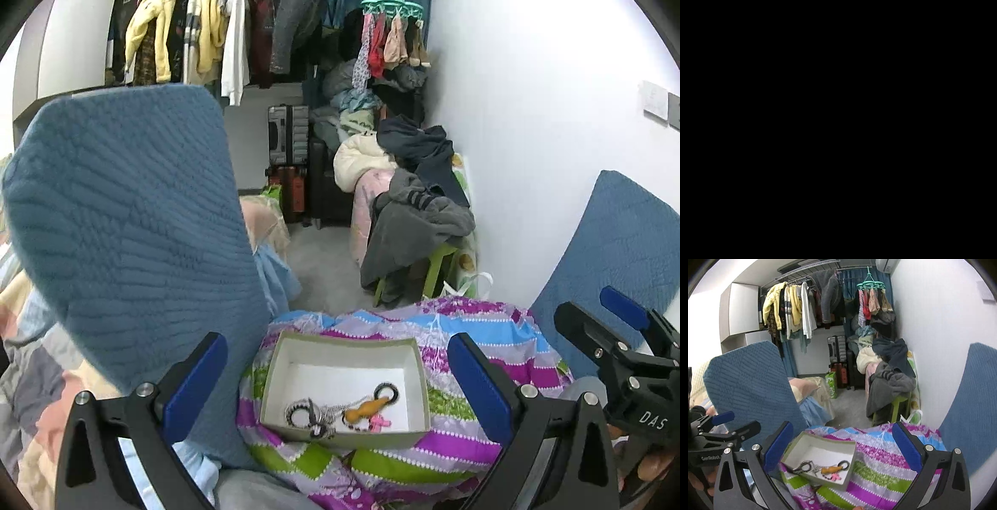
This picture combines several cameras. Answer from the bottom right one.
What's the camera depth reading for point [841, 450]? roughly 45.2 centimetres
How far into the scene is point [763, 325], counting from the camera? roughly 180.3 centimetres
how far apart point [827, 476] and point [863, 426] roughly 83.2 centimetres
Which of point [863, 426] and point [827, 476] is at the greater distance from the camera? point [863, 426]
